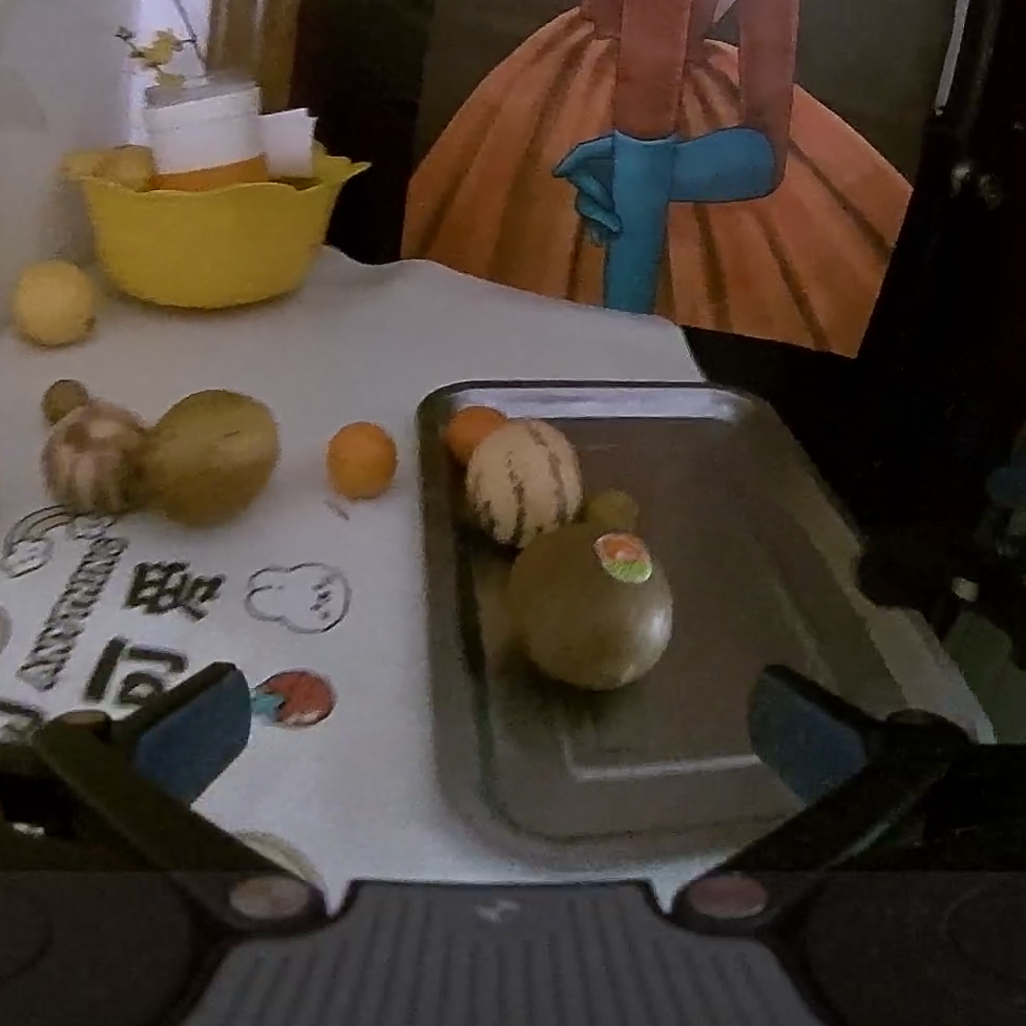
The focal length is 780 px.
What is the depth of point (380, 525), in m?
0.343
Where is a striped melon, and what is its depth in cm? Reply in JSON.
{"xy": [524, 482], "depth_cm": 31.9}
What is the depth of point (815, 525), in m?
0.366
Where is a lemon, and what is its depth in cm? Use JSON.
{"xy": [54, 301], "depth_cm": 41.8}
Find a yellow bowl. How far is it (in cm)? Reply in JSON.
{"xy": [214, 233], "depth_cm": 45.1}
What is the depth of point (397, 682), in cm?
26.5
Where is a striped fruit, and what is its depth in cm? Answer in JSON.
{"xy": [93, 454], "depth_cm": 29.3}
